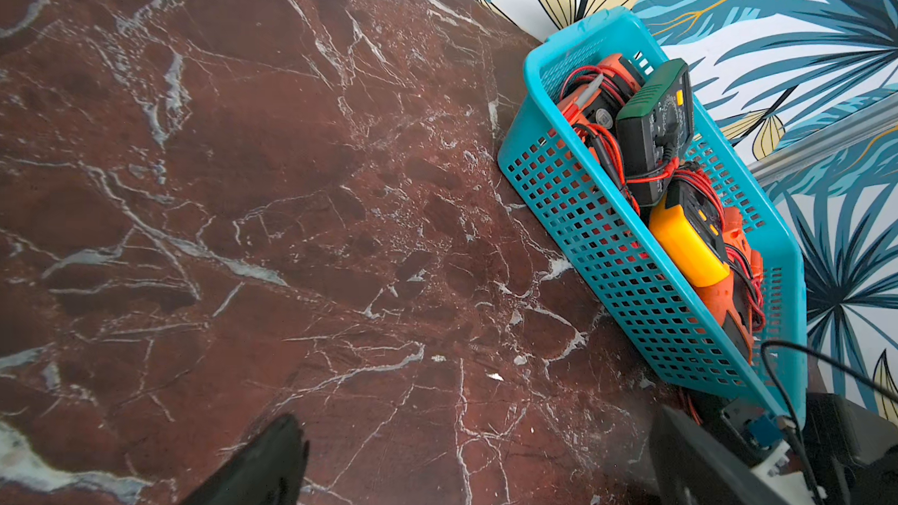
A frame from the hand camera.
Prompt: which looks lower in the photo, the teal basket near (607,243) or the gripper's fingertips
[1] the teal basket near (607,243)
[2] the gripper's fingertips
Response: 2

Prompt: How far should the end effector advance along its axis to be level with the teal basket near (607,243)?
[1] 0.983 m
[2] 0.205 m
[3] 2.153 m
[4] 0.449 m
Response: 2

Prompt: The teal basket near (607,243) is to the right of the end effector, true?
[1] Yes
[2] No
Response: 1

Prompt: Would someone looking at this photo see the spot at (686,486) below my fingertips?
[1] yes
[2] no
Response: 1

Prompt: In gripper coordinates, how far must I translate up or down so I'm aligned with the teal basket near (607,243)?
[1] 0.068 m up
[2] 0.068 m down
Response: 2

